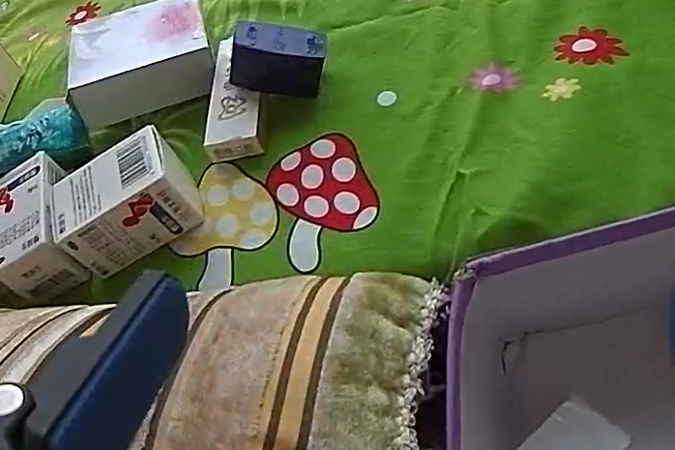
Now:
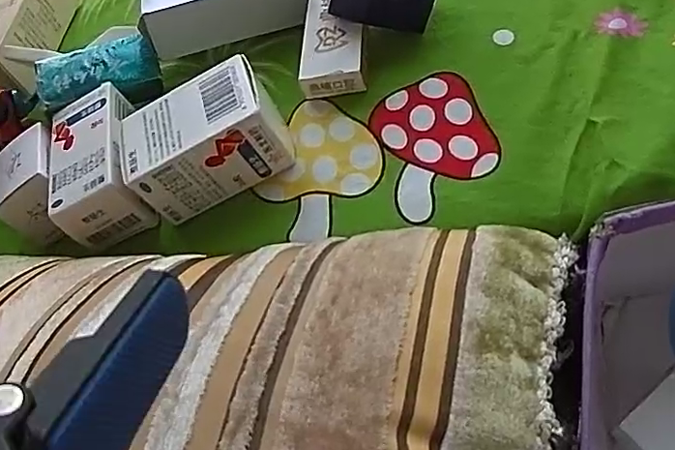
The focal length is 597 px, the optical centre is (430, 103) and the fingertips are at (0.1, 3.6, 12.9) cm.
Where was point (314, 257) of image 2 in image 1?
[206, 303]
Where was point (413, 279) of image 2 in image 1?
[285, 319]
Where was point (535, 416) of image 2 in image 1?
[392, 440]
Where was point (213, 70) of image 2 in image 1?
[127, 139]
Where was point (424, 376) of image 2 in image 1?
[287, 402]
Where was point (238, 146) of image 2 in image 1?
[149, 208]
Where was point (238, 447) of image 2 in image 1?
out of view
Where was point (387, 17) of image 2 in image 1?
[281, 85]
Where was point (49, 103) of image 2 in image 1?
out of view
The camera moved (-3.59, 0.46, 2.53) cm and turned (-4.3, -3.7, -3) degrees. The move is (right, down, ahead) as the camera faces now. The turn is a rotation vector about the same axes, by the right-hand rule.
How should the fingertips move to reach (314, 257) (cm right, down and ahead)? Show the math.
Same point in image 1: (206, 303)
Lens distortion: too large to triangulate
Estimated depth ≈ 18.7 cm
Right of the camera ≈ -3.8 cm
Down from the camera ≈ 5.0 cm
Offset = (right, down, depth) - fingertips = (-3.8, 5.0, 18.7) - (0.1, 3.6, 12.9) = (-3.9, 1.4, 5.8) cm
If I closed now, would that point be between the fingertips? no
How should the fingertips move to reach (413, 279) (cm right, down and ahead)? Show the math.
Same point in image 1: (285, 319)
Lens distortion: too large to triangulate
Estimated depth ≈ 17.5 cm
Right of the camera = (x - centre x) · depth / focal length = (413 - 430) · 17.5 / 597 = -0.5 cm
Down from the camera = (y - centre y) · depth / focal length = (279 - 103) · 17.5 / 597 = 5.2 cm
Offset = (right, down, depth) - fingertips = (-0.5, 5.2, 17.5) - (0.1, 3.6, 12.9) = (-0.6, 1.6, 4.6) cm
If I closed now, would that point be between the fingertips? no
